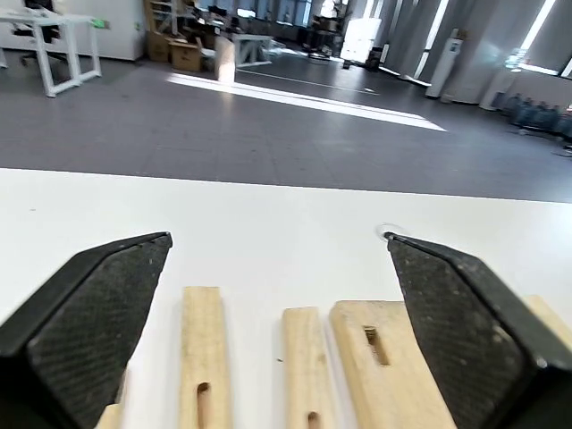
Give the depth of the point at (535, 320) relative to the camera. Its depth is about 5.1 centimetres.
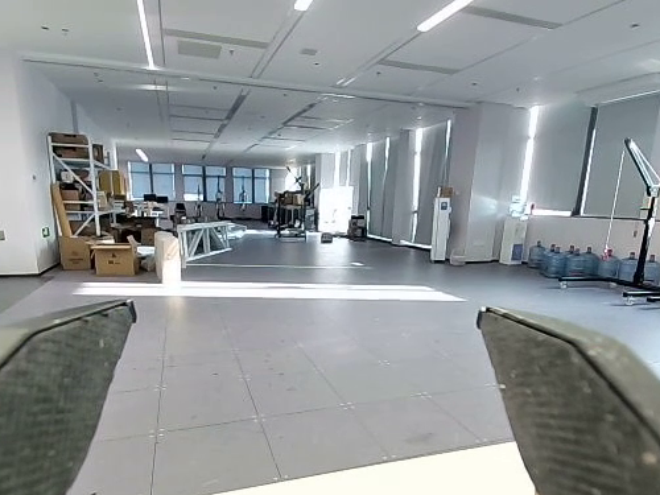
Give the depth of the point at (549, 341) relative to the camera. Its depth is about 6.9 centimetres.
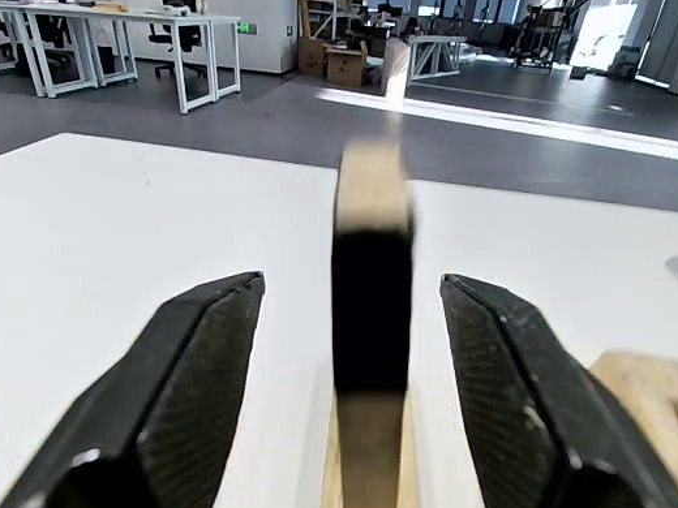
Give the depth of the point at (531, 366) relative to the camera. Its depth is about 5.7 centimetres.
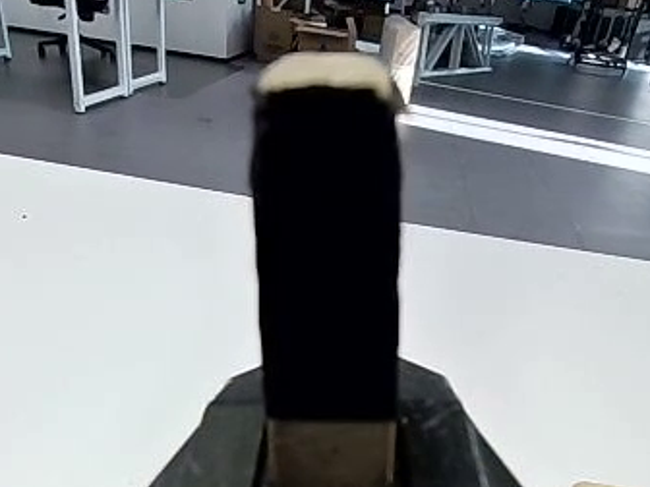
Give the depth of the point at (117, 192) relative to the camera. Its depth is about 44.0 centimetres.
